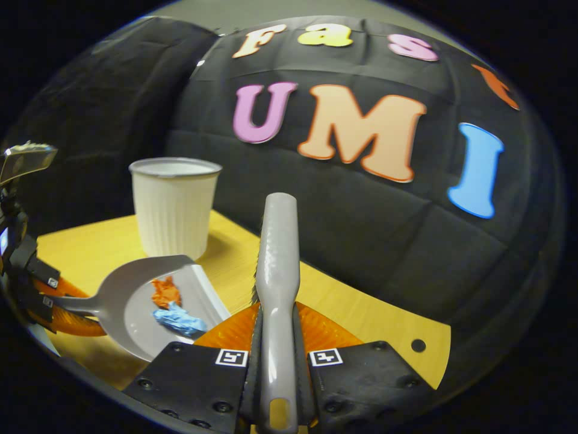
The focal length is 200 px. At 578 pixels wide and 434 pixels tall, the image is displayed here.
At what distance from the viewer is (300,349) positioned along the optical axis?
0.235 feet

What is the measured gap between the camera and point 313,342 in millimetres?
77

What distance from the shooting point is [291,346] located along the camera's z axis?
7.7 cm

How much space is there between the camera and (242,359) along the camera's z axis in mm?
56

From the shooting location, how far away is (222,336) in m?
0.078

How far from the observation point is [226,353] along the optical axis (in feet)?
0.192

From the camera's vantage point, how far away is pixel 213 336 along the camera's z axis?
0.077 metres

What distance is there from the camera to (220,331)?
0.083 meters
